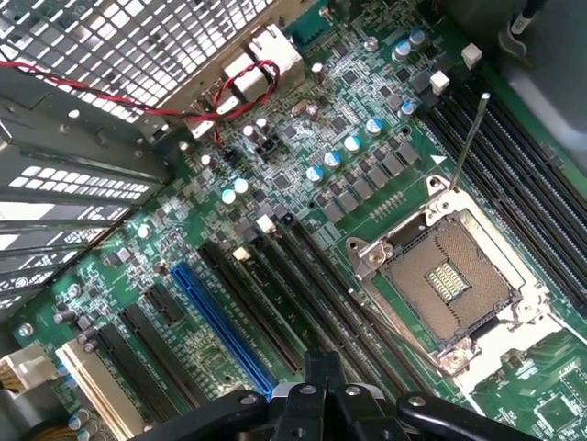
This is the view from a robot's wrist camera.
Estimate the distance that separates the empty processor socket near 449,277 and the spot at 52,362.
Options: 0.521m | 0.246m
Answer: 0.246m
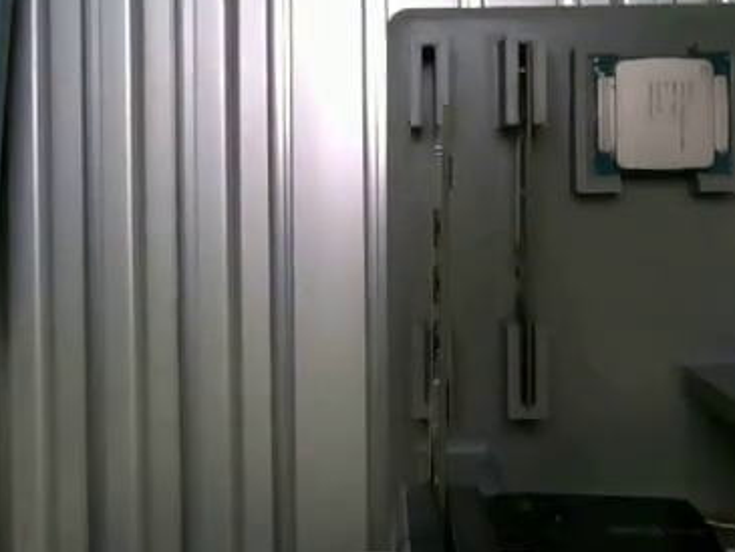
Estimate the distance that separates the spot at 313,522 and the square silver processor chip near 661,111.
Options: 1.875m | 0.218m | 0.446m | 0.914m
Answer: 0.218m
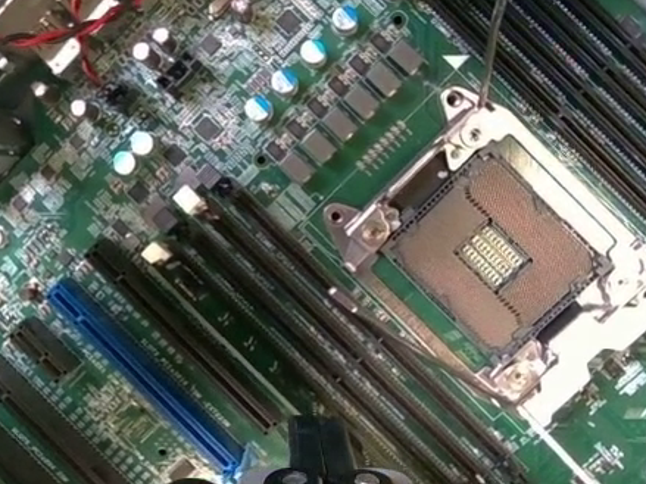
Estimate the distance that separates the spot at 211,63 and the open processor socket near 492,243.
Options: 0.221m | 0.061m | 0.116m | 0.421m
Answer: 0.116m
